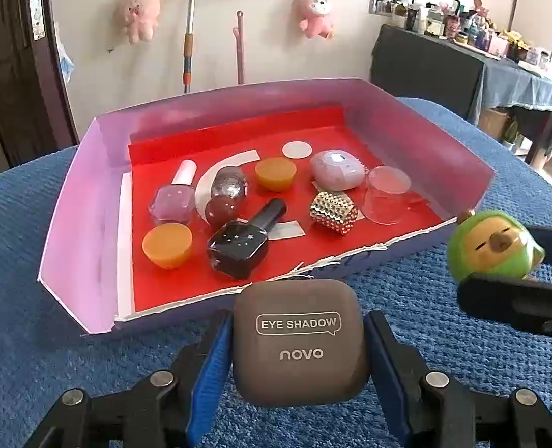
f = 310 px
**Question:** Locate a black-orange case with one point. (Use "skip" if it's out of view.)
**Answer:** skip

**Question:** Can the camera see the black nail-polish bottle right now? (Y/N)
**Answer:** Y

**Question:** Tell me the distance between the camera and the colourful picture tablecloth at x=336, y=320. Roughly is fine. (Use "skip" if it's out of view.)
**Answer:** skip

**Question:** If you stretched a string from the brown eye-shadow case at x=297, y=340 straight to pixel x=32, y=288, how long would it be? Roughly is fine. (Use "skip" if it's out of view.)
**Answer:** approximately 0.23 m

